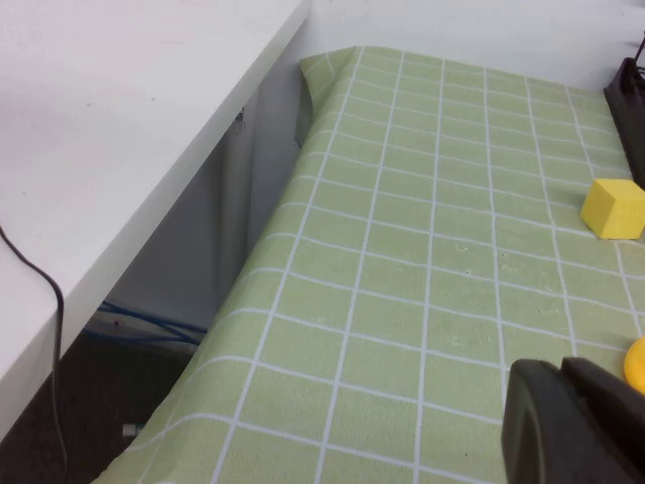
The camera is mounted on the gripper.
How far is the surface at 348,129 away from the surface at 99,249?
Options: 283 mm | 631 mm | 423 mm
283 mm

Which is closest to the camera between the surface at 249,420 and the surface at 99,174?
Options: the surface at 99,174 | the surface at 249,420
the surface at 249,420

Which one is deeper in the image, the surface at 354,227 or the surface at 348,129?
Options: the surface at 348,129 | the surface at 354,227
the surface at 348,129

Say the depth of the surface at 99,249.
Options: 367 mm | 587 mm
367 mm

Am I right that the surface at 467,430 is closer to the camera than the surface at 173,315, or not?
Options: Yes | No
Yes

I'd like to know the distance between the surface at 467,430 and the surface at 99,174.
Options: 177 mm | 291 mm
291 mm

